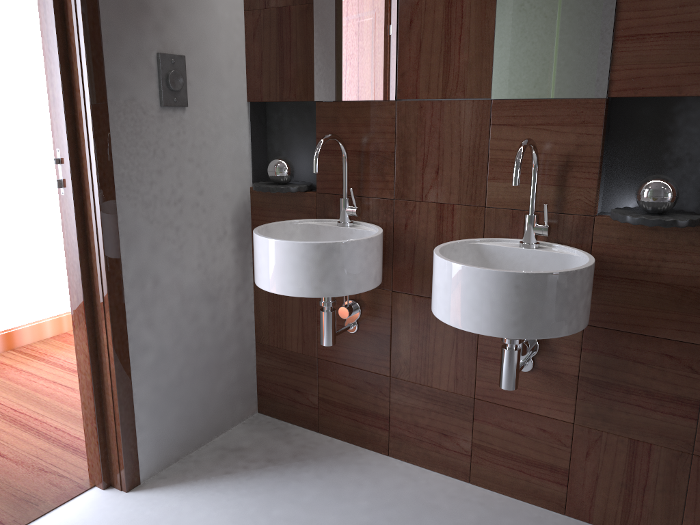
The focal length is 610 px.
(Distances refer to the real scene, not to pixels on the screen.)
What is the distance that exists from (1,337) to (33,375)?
16.9 inches

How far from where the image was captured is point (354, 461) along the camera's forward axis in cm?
221

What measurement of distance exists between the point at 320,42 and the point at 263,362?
126cm

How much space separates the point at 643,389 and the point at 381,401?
0.88m

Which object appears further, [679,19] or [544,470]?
[544,470]

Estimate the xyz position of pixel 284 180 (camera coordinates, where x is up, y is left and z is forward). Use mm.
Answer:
(299, 239, 2199)

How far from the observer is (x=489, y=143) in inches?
71.2

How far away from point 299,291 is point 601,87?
999 mm

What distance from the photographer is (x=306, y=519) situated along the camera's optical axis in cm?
189

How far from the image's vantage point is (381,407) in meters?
2.21

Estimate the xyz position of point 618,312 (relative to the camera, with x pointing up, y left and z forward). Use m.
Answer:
(-0.14, -0.76, 1.70)

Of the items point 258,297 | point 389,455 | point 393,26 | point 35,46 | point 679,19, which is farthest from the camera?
point 35,46

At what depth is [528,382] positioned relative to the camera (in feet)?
6.19

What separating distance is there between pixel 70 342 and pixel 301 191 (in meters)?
1.91

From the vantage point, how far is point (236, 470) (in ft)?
7.04

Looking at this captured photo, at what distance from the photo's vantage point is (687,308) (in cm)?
161

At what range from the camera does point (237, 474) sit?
213 centimetres

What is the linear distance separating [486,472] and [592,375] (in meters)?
0.52

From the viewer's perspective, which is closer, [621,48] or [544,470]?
[621,48]

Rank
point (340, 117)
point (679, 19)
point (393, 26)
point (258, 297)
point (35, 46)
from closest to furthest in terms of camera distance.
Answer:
1. point (679, 19)
2. point (393, 26)
3. point (340, 117)
4. point (258, 297)
5. point (35, 46)

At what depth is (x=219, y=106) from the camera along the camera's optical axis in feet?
7.05

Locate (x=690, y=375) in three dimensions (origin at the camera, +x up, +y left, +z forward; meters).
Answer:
(-0.31, -0.92, 1.64)

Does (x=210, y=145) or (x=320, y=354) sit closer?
(x=210, y=145)
